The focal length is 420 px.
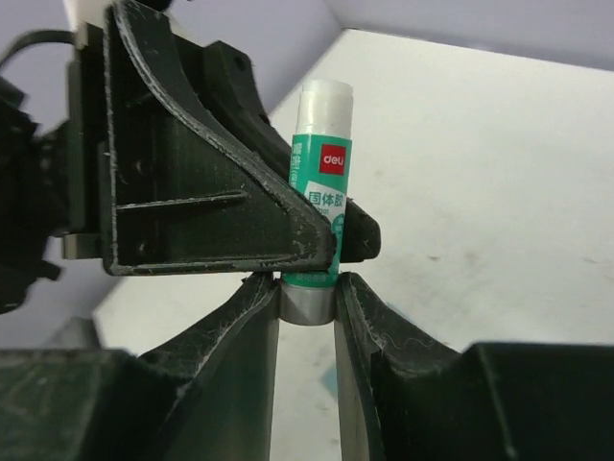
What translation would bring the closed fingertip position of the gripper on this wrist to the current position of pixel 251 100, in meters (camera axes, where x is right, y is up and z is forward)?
(-0.024, 0.075, 0.033)

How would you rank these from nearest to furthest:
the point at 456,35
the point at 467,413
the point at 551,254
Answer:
the point at 467,413 < the point at 551,254 < the point at 456,35

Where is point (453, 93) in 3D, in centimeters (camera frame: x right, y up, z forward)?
(19.6, 18.3, 55.1)

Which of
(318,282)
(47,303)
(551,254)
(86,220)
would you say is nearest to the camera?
(318,282)

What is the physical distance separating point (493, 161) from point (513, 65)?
0.498ft

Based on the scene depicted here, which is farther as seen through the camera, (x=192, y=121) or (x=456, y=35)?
(x=456, y=35)

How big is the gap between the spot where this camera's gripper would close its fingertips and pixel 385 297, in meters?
0.318

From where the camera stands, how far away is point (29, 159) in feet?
0.664

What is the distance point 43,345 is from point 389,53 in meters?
0.807

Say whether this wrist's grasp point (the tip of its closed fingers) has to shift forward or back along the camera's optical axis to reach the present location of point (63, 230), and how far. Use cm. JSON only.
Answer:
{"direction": "forward", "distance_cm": 6.3}

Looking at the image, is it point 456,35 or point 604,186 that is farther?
point 456,35

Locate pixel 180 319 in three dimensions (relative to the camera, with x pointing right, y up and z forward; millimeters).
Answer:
(-185, -130, 615)

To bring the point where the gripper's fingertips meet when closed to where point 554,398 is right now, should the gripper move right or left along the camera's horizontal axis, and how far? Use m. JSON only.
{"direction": "right", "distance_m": 0.019}

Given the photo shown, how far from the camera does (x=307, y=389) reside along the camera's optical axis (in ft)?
1.459

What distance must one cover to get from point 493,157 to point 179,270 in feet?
1.385

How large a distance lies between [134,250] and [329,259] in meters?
0.073

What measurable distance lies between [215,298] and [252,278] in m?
0.486

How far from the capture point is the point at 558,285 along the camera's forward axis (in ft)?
1.190

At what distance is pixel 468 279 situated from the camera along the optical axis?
0.411 metres

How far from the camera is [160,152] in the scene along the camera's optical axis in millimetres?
157

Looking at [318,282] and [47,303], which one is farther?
[47,303]

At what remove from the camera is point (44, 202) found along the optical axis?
0.668 ft

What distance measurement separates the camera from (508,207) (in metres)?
0.426

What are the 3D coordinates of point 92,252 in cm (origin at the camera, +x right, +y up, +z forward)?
(-7.8, -0.8, 15.2)

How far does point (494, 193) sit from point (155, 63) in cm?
39.2

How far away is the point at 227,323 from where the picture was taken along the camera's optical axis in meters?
0.095

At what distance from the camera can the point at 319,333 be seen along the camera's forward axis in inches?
18.58
